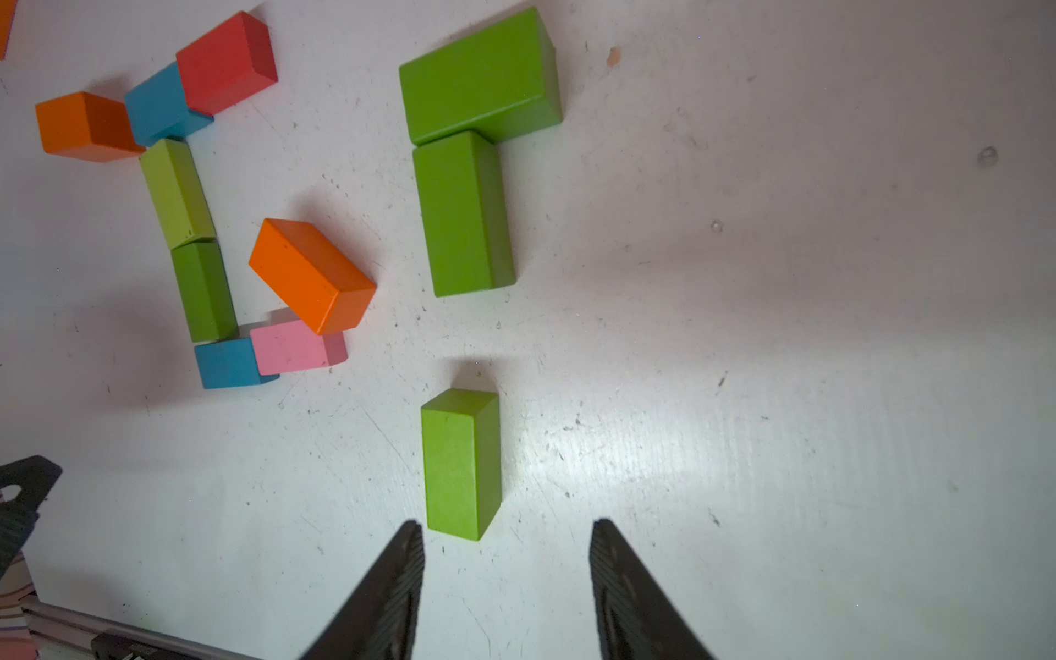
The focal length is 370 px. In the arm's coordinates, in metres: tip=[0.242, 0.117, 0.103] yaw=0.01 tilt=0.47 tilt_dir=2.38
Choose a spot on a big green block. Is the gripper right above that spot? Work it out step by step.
Big green block: at (456, 163)
Spot straight below the gripper: (578, 413)
Offset right in the image ≈ -0.048 m
Offset up in the image ≈ 0.105 m
Image right, in the arm's axes = (cos(yaw), sin(yaw)) = (cos(0.01), sin(0.01)) = (1.000, 0.010)
Image up, in the arm's axes = (-sin(yaw), cos(yaw)) = (-0.010, 1.000)
Move = offset right × image right + offset up × image up = -0.048 × (1.000, 0.010) + 0.105 × (-0.010, 1.000) = (-0.049, 0.105) m
Goal = tip + move = (0.242, 0.117) + (-0.049, 0.105) = (0.193, 0.222) m
Length of the move = √((-0.049)² + 0.105²) = 0.116 m
Lined up (within 0.02 m)? 0.116 ≥ 0.02, so no
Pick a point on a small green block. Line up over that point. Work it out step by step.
Small green block: at (166, 161)
Spot straight below the gripper: (578, 413)
Offset right in the image ≈ -0.265 m
Offset up in the image ≈ 0.129 m
Image right, in the arm's axes = (cos(yaw), sin(yaw)) = (cos(0.01), sin(0.01)) = (1.000, 0.010)
Image up, in the arm's axes = (-sin(yaw), cos(yaw)) = (-0.010, 1.000)
Move = offset right × image right + offset up × image up = -0.265 × (1.000, 0.010) + 0.129 × (-0.010, 1.000) = (-0.266, 0.126) m
Goal = tip + move = (0.242, 0.117) + (-0.266, 0.126) = (-0.024, 0.243) m
Length of the move = √((-0.266)² + 0.126²) = 0.294 m
Already lined up (within 0.02 m)? 0.294 ≥ 0.02, so no
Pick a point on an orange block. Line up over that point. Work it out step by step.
Orange block: at (295, 259)
Spot straight below the gripper: (578, 413)
Offset right in the image ≈ -0.144 m
Offset up in the image ≈ 0.069 m
Image right, in the arm's axes = (cos(yaw), sin(yaw)) = (cos(0.01), sin(0.01)) = (1.000, 0.010)
Image up, in the arm's axes = (-sin(yaw), cos(yaw)) = (-0.010, 1.000)
Move = offset right × image right + offset up × image up = -0.144 × (1.000, 0.010) + 0.069 × (-0.010, 1.000) = (-0.145, 0.068) m
Goal = tip + move = (0.242, 0.117) + (-0.145, 0.068) = (0.097, 0.185) m
Length of the move = √((-0.145)² + 0.068²) = 0.160 m
Already lined up (within 0.02 m)? 0.160 ≥ 0.02, so no
